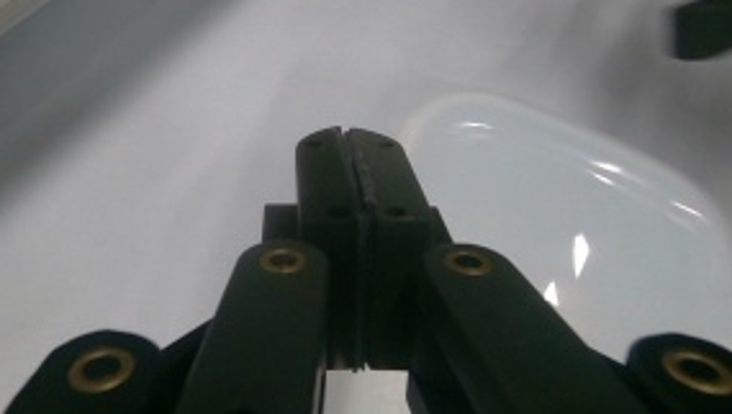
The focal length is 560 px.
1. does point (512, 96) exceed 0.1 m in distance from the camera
yes
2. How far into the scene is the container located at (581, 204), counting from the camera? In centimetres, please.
25.1 cm
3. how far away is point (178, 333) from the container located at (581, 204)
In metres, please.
0.176 m
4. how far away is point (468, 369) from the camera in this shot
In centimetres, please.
6.6 cm
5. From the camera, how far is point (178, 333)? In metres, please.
0.171 m
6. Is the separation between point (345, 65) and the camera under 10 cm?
no
